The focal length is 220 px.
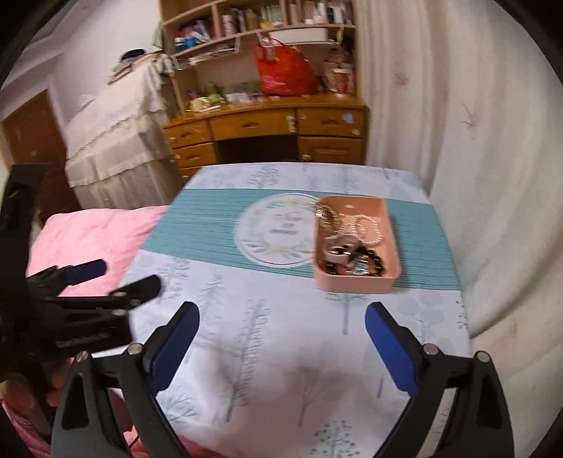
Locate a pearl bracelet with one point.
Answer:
[366, 229]

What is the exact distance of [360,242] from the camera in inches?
12.88

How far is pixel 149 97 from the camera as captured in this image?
97.6 cm

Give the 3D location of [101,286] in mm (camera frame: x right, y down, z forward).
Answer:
(-610, 146, 525)

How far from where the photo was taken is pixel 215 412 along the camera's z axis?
0.21 metres

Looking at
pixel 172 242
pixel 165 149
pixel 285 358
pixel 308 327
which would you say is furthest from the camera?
pixel 165 149

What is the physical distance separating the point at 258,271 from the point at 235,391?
19.5 cm

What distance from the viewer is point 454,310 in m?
0.25

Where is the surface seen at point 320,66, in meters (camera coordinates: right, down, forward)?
(0.242, -1.143, 1.037)

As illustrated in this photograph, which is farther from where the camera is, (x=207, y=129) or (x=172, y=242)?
(x=207, y=129)

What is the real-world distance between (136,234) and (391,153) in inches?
38.73

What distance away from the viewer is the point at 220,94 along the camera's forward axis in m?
1.30

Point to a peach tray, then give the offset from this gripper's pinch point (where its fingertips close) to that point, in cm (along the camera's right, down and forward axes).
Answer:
[352,284], offset (9.7, 2.1, 15.9)

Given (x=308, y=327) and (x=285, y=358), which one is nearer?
(x=285, y=358)

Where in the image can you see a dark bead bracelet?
[373, 262]

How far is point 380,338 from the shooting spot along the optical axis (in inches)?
3.67

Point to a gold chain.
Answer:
[326,213]

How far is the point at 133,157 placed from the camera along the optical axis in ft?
3.66

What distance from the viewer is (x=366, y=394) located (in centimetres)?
20.6

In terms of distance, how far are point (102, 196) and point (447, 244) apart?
2261 millimetres

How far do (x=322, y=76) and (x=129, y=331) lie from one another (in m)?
1.55
